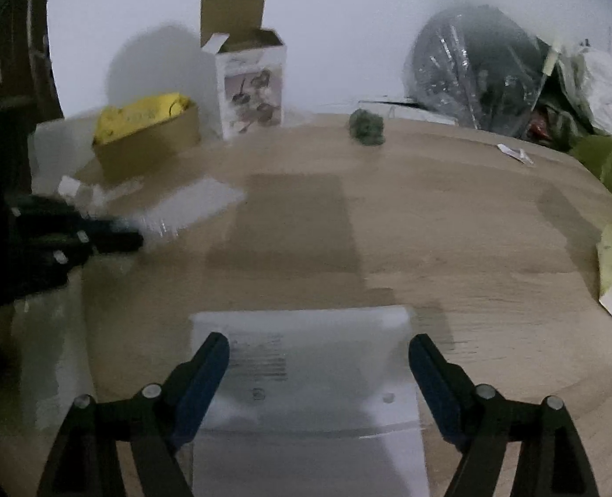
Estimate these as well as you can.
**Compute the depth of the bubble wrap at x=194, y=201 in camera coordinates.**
23.7 centimetres

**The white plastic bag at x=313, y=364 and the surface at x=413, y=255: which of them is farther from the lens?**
the surface at x=413, y=255

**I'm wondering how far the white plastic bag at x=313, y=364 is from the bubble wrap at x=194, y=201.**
18.7 centimetres

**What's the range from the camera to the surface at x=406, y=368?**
11.9 centimetres

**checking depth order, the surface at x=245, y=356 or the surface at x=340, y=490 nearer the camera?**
the surface at x=340, y=490

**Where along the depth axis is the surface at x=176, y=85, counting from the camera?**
49.6 centimetres

